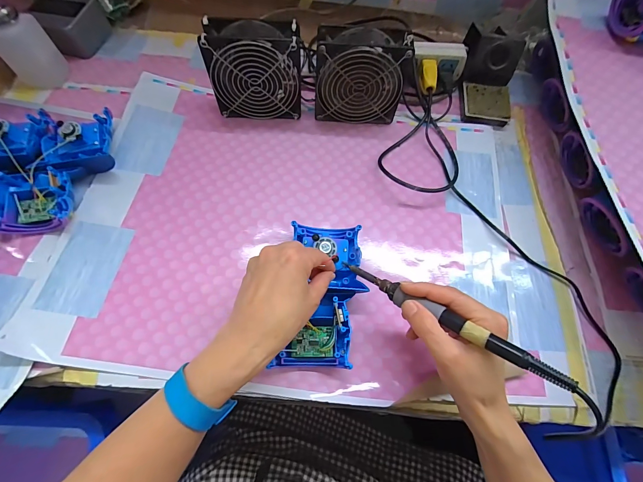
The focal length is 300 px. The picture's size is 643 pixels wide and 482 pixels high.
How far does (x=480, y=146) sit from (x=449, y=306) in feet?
1.00

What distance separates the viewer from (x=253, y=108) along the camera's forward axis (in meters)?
0.44

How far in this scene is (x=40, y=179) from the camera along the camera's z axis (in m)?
0.37

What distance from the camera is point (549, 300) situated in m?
0.36

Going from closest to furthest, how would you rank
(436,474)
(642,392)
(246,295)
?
(246,295), (642,392), (436,474)

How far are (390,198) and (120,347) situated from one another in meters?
0.36

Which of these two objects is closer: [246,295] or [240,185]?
[246,295]

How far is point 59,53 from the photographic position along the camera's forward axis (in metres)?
0.46

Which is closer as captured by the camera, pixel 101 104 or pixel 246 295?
pixel 246 295

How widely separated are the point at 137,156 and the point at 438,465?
25.85 inches

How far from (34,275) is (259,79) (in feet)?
1.17

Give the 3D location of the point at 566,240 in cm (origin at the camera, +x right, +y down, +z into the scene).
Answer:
(32.2, -0.1, 39.9)

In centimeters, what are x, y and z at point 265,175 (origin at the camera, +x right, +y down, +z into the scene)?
(-7.7, -9.1, 41.9)

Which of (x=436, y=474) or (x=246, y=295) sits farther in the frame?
(x=436, y=474)

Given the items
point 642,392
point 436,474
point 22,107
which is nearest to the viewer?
point 642,392

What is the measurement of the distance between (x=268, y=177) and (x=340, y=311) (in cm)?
21.2

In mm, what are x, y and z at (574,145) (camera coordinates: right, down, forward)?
(356, -135, 426)

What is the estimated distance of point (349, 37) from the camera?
1.224ft

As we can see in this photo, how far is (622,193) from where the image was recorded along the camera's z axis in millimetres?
339

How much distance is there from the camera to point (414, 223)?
400 millimetres

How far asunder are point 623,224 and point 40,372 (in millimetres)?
626

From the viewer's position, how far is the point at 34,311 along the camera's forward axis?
322 mm

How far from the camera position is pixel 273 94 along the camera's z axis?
1.384 feet
